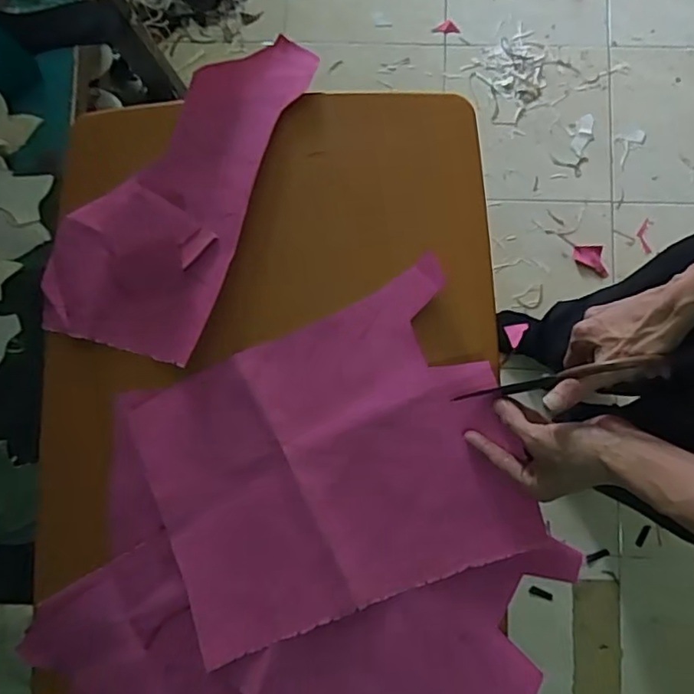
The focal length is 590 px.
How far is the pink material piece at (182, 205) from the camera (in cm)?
66.1
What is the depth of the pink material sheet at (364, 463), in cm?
59.0
